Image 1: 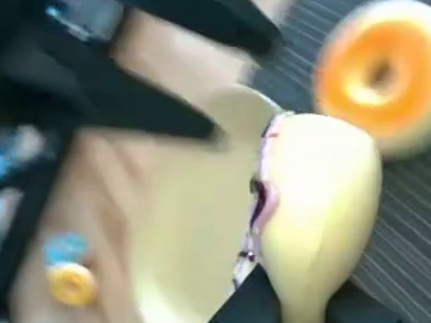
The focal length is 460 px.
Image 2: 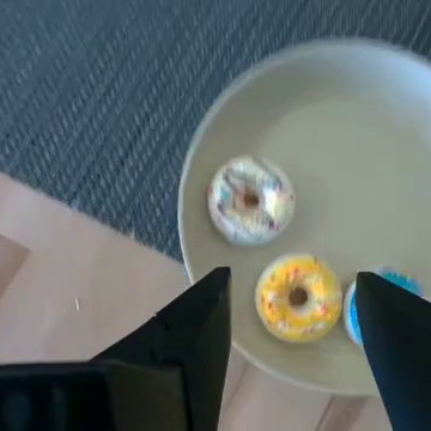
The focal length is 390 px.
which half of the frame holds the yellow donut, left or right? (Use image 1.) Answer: Left.
